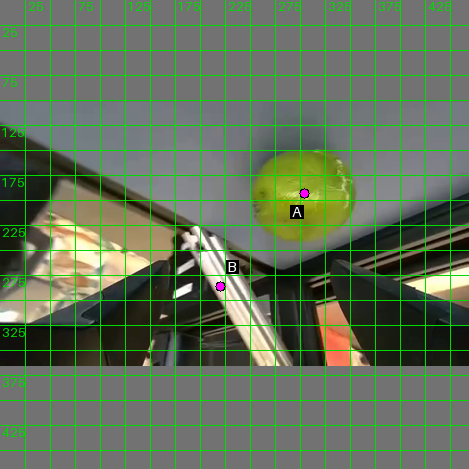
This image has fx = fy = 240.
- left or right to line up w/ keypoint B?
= left
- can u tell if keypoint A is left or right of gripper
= right
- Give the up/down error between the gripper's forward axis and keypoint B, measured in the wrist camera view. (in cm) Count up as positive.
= -5.7
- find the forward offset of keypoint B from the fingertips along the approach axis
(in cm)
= 7.8
